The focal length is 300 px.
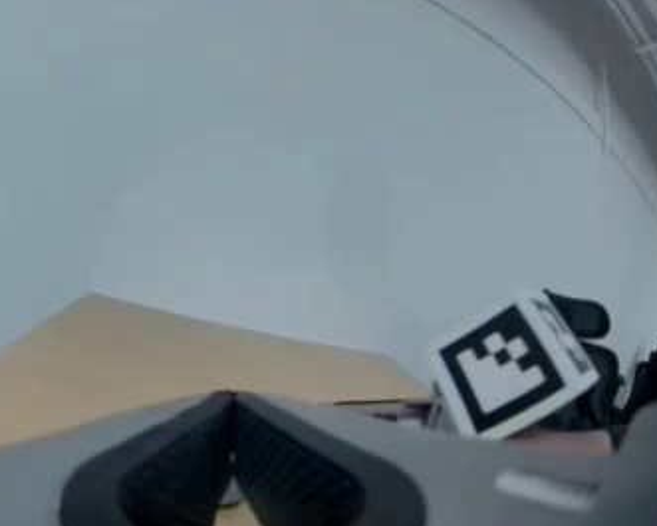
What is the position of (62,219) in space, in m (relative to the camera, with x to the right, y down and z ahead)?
(-0.710, -0.119, 0.594)

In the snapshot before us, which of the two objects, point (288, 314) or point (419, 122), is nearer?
point (288, 314)

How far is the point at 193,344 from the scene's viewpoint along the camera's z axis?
2.021 feet

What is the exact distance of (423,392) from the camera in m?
0.83

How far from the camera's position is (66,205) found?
0.59m

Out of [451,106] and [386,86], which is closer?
[386,86]

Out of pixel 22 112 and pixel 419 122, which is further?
pixel 419 122

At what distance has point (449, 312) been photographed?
3.862ft

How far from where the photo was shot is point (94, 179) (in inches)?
24.44

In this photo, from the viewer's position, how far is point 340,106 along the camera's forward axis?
89.6 centimetres

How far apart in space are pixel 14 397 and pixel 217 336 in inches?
19.98

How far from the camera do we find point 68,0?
0.49m

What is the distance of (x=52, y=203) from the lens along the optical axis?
1.886 feet

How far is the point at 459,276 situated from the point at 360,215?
487 millimetres

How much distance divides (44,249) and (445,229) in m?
1.31

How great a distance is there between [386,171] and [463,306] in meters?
0.60

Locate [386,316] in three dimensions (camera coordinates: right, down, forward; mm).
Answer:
(196, 178, 1054)

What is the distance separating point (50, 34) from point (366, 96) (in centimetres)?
102.4

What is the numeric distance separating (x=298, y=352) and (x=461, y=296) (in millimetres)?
703

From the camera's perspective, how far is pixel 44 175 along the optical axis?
1.817 feet

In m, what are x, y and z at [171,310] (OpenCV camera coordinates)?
(-0.429, 0.142, 0.756)
